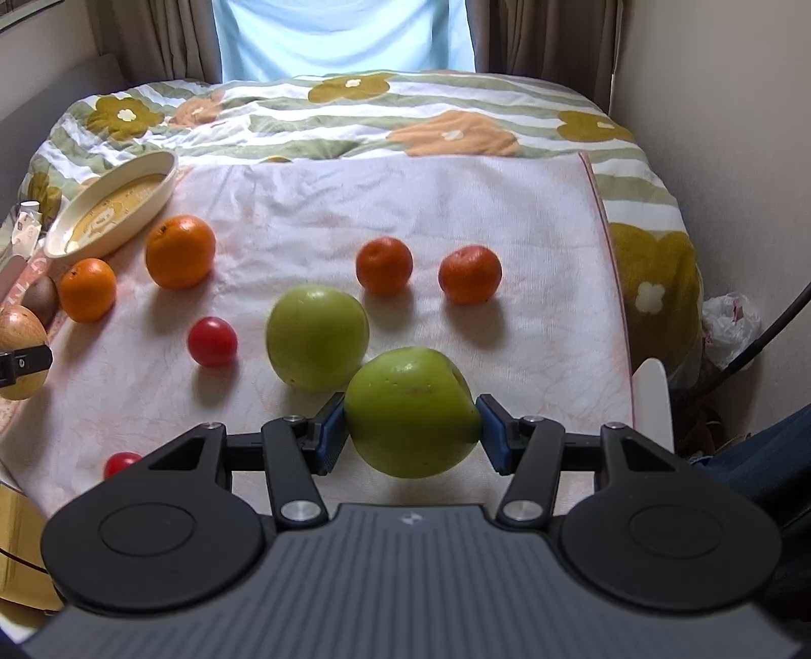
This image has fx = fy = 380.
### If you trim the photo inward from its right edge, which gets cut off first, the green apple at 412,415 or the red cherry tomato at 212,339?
the green apple

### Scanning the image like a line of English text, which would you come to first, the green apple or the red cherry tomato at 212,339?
the red cherry tomato

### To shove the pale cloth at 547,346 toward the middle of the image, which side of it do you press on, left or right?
right

